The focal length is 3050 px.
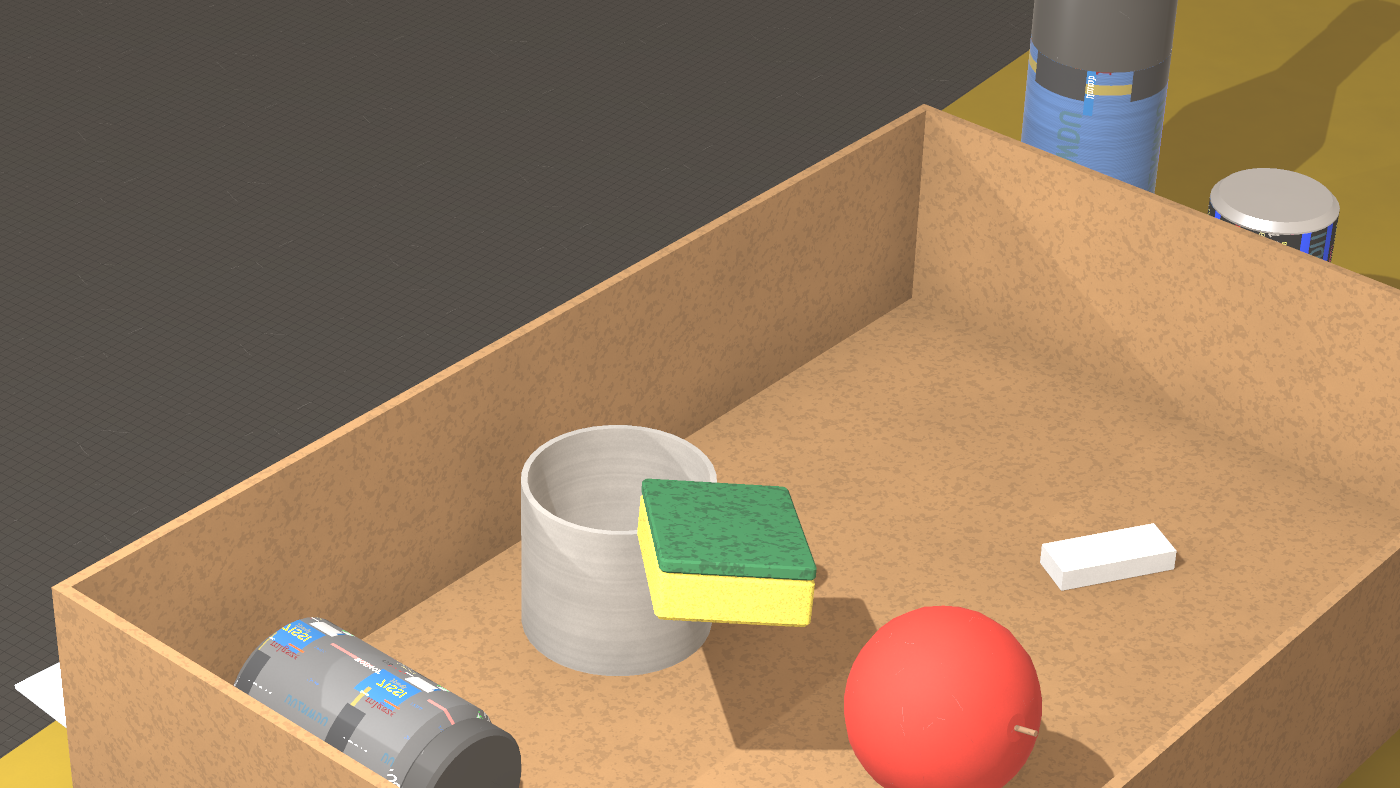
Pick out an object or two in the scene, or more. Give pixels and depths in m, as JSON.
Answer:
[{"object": "mug", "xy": [598, 569], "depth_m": 1.372}, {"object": "block", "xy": [1107, 556], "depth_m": 1.474}]

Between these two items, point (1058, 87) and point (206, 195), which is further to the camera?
point (206, 195)

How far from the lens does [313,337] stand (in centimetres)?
301.8

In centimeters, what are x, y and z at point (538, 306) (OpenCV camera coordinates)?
(-16.3, -8.8, 308.0)

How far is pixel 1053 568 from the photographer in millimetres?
1474

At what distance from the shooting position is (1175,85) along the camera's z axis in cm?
194.6

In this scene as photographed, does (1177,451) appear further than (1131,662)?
Yes

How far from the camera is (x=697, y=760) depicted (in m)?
1.354

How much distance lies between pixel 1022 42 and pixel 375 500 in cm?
234.7

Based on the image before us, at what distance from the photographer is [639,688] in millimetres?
1397

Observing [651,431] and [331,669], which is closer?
[331,669]

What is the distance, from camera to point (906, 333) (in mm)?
1669

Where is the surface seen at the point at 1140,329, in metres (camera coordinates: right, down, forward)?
(0.232, -0.034, 1.601)

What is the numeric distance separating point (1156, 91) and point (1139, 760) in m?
0.555

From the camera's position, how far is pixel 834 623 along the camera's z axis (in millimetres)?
1443

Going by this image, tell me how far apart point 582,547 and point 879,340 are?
1.129 feet

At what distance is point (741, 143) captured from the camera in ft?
11.125

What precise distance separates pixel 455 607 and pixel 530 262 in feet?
5.666
